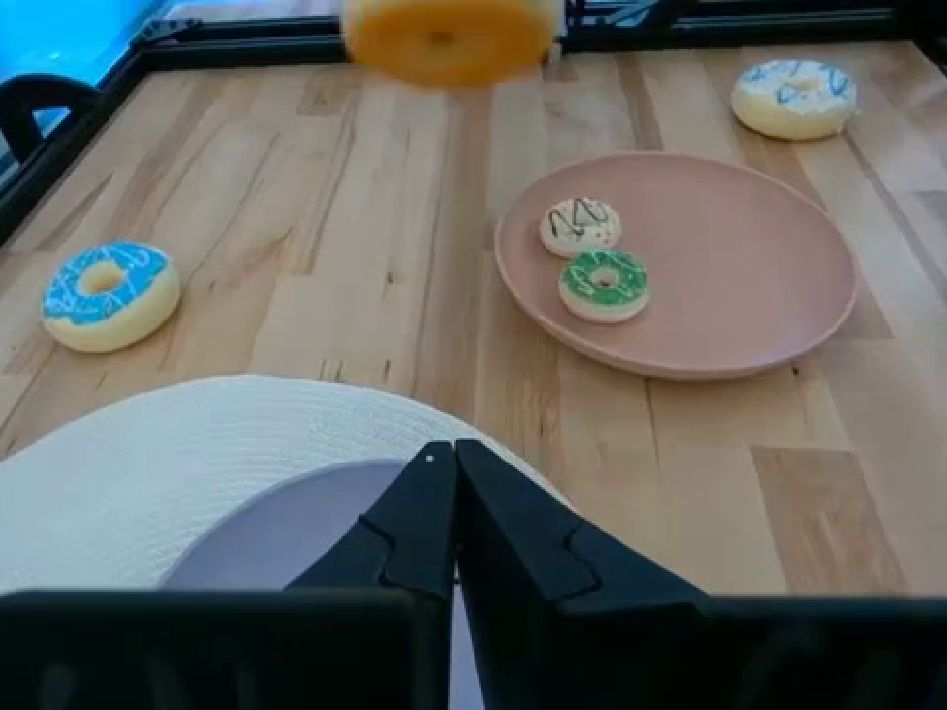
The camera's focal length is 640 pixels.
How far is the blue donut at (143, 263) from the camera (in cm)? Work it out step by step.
Real size ≈ 7.6 cm
Opposite edges: (45, 318), (152, 247)
Size in pixels = √((152 − 45)² + (318 − 247)²) = 128 px
Depth = focal length × real size / size in pixels = 640 × 7.6 / 128 = 38.0 cm
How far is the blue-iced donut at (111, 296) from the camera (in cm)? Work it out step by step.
Real size ≈ 7.9 cm
Opposite edges: (44, 317), (175, 274)
Size in pixels = √((175 − 44)² + (317 − 274)²) = 138 px
Depth = focal length × real size / size in pixels = 640 × 7.9 / 138 = 36.6 cm
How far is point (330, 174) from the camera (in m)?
0.50
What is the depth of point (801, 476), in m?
0.29
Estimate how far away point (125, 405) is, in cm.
35.3
